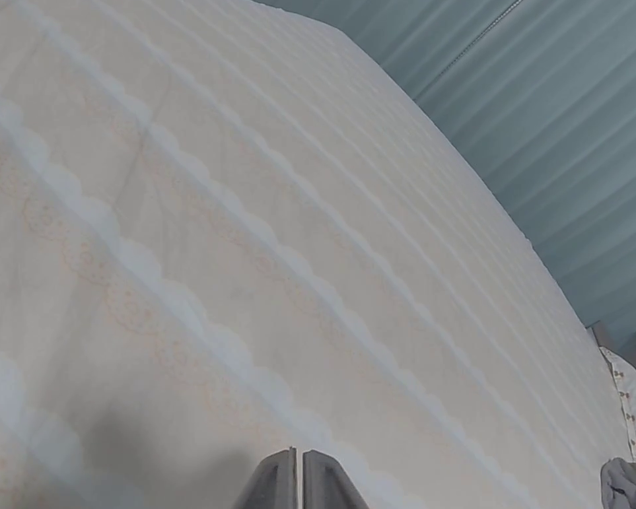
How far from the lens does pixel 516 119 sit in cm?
116.3

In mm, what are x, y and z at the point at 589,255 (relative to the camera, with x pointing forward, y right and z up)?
(1263, 1172, 19)

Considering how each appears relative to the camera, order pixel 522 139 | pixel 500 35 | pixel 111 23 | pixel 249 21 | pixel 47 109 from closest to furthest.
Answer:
pixel 47 109 → pixel 111 23 → pixel 249 21 → pixel 500 35 → pixel 522 139

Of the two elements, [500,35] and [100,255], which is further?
[500,35]

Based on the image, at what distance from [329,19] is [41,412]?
5.043ft

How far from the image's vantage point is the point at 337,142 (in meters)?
0.37

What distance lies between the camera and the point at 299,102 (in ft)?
1.22

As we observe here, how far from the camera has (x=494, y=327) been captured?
38.0 cm

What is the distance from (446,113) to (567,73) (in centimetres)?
48.3

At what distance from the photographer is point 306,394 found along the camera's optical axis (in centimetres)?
16.1

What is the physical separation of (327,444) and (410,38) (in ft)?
4.62

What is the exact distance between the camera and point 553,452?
321 mm

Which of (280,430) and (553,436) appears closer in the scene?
(280,430)

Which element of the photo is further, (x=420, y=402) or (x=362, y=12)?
(x=362, y=12)

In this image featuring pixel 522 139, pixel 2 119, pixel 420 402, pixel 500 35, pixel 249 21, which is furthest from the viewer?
pixel 522 139

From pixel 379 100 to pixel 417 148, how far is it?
0.14 m

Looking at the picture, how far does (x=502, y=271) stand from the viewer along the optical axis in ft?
1.81

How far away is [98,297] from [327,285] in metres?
0.14

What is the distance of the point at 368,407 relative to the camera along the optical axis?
0.18 meters

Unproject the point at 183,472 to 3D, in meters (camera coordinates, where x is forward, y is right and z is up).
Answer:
(0.105, -0.049, -0.079)

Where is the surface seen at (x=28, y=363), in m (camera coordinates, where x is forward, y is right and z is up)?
(0.091, -0.099, -0.036)

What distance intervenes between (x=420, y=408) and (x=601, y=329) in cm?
177.6

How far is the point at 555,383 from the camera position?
1.483 ft
